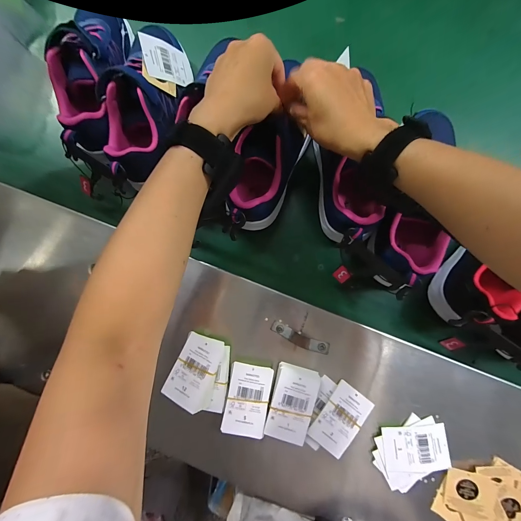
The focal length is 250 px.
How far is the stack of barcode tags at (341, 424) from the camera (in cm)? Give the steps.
Edges: (358, 392), (322, 447)
Real size ~ 8.2 cm
Apparent size = sqrt((358 - 322)**2 + (447 - 392)**2) = 66 px
Distance = focal length * real size / apparent size = 250 * 8.2 / 66 = 31.1 cm
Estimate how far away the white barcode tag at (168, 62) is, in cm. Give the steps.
Edges: (137, 32), (192, 82)
Real size ~ 10.1 cm
Apparent size = sqrt((192 - 137)**2 + (82 - 32)**2) = 74 px
Distance = focal length * real size / apparent size = 250 * 10.1 / 74 = 34.1 cm
